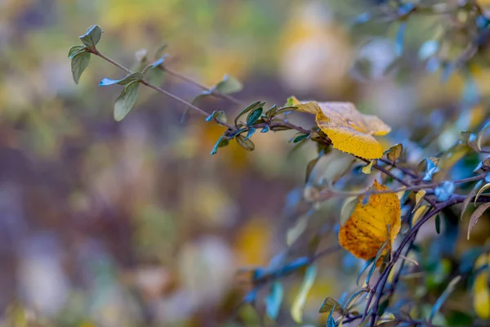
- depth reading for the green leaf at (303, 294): 42 centimetres
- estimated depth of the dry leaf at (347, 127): 36 centimetres
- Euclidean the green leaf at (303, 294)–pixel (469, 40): 19 centimetres
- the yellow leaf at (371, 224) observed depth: 36 centimetres
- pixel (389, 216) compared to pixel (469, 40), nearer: pixel (389, 216)
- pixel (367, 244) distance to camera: 37 centimetres
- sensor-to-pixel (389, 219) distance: 36 centimetres
